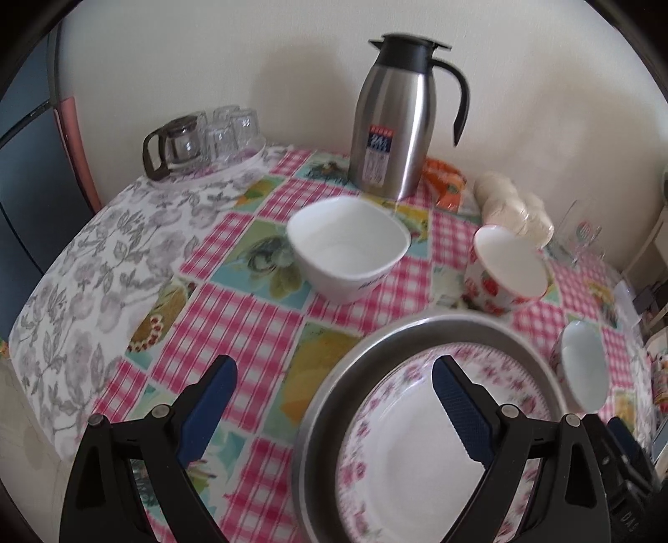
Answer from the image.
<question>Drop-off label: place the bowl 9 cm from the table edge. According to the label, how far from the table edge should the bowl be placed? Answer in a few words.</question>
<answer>9 cm</answer>
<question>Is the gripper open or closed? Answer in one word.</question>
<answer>Open</answer>
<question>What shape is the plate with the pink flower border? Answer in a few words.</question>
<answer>Round</answer>
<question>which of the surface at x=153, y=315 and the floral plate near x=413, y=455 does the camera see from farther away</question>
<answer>The surface at x=153, y=315 sits farther back.</answer>
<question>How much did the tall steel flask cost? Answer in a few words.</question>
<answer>Can't tell from the photo</answer>
